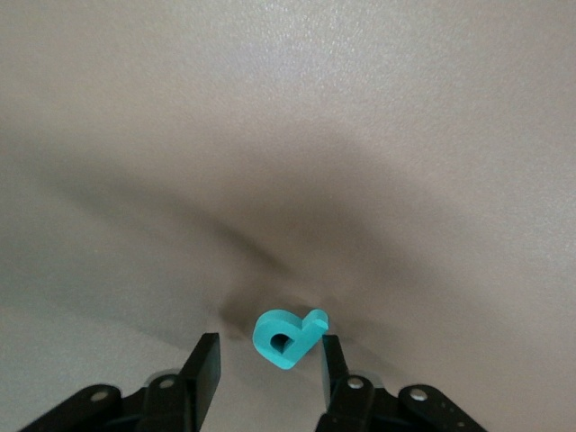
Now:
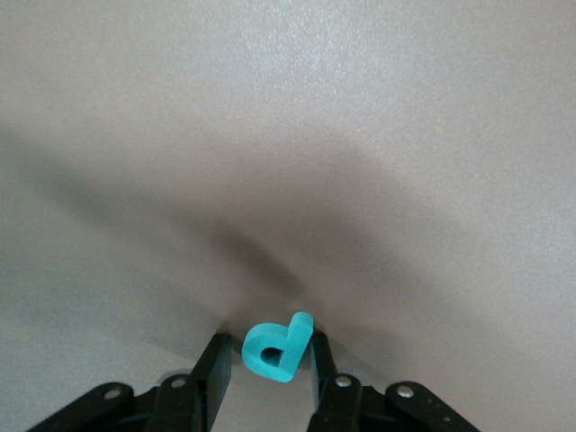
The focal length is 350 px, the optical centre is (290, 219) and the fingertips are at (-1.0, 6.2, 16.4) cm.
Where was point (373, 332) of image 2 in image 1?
[379, 325]
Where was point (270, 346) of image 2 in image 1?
[279, 330]
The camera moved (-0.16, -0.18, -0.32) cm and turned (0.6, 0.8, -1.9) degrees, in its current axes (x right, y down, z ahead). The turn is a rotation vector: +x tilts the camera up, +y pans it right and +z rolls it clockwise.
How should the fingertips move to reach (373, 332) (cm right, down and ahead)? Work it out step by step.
Same point in image 1: (379, 325)
Lens distortion: small
Corrected for the turn = (379, 325) rotated by (-0.6, -0.8, 1.9) degrees = (370, 331)
Shift in x = 370 - 373 = -3 px, too small to triangulate
Estimated depth ~ 15.0 cm
Right of the camera = (x - centre x) * depth / focal length = (373 - 290) * 15.0 / 350 = 3.6 cm
Down from the camera = (y - centre y) * depth / focal length = (332 - 219) * 15.0 / 350 = 4.8 cm
Offset = (right, down, depth) - fingertips = (3.6, 4.8, 15.0) - (-1.0, 6.2, 16.4) = (4.6, -1.4, -1.4) cm
Between the fingers? maybe
